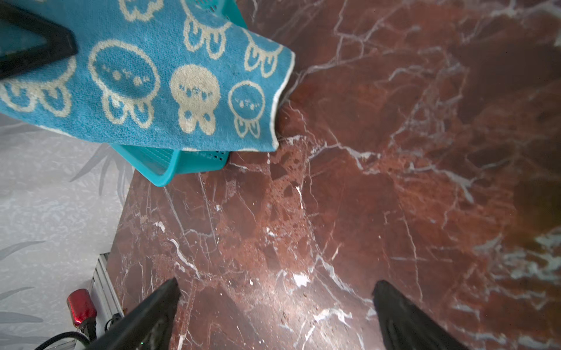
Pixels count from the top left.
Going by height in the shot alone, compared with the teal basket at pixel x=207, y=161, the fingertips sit lower.
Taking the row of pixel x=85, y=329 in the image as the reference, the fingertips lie above it.
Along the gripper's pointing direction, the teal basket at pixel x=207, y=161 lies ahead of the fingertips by 20.8cm.
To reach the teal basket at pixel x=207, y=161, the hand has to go left.
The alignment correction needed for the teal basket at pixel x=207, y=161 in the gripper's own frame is 9.3cm to the left and 2.5cm down.
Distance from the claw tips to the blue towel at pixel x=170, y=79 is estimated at 19.8cm.
